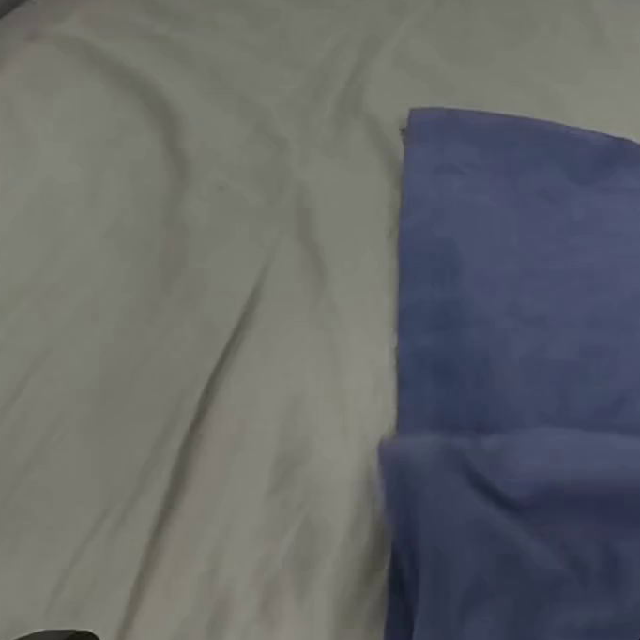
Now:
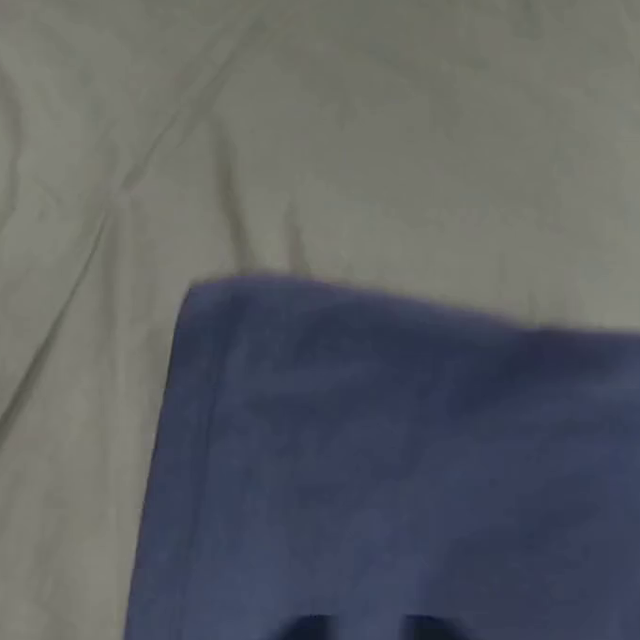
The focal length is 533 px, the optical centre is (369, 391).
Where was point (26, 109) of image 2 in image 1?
[166, 100]
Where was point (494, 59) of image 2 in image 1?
[582, 72]
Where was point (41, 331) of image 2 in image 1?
[249, 283]
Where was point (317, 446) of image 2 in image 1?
[530, 371]
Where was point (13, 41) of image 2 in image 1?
[124, 45]
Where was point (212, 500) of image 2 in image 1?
[450, 417]
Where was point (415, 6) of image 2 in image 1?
[502, 25]
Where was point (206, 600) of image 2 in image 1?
[459, 501]
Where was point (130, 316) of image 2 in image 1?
[339, 270]
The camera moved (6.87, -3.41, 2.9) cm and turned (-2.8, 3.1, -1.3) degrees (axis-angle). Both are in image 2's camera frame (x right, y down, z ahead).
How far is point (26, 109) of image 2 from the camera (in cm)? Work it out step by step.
Match in image 1: (166, 100)
Lens distortion: too large to triangulate
Estimated depth ≈ 26.1 cm
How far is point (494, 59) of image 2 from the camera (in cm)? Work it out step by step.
Match in image 1: (582, 72)
Lens distortion: too large to triangulate
Estimated depth ≈ 31.9 cm
